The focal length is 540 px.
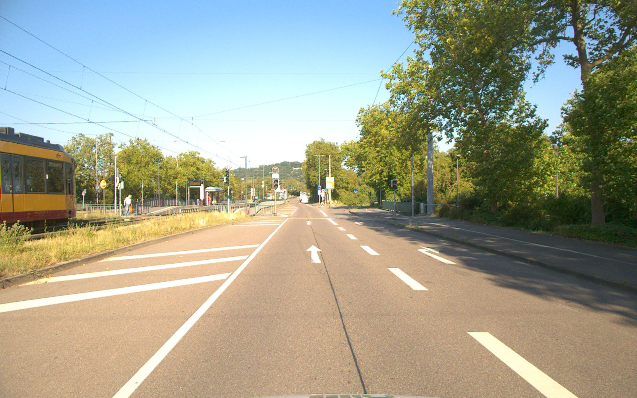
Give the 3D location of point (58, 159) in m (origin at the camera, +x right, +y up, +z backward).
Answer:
(-11.57, 1.50, -23.34)

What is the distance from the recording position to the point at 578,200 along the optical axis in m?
20.3

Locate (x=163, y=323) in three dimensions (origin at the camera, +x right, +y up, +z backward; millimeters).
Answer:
(-1940, -1475, -6482)

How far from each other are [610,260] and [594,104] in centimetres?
839

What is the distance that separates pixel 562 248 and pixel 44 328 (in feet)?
42.6

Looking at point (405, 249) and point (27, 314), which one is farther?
point (405, 249)

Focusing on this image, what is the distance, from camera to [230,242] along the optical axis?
59.5 ft

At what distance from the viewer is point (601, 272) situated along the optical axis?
34.8 feet

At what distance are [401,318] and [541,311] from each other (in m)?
2.08

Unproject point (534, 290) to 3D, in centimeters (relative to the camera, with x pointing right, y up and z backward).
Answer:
(362, -154, -919)

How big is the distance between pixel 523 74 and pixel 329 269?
1916 cm

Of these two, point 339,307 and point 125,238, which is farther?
point 125,238

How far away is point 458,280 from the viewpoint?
10.2m

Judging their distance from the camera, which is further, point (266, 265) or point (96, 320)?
point (266, 265)

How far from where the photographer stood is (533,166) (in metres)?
27.5

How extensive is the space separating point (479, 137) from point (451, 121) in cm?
192

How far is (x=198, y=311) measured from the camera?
281 inches

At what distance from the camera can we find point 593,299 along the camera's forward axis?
8323 mm

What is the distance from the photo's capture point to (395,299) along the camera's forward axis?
818cm

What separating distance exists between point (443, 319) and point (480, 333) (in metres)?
0.81

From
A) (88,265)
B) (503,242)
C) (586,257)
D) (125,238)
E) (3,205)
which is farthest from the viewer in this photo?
(3,205)

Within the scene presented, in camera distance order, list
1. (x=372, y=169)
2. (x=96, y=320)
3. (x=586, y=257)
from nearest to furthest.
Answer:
1. (x=96, y=320)
2. (x=586, y=257)
3. (x=372, y=169)

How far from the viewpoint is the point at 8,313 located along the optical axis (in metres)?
7.02
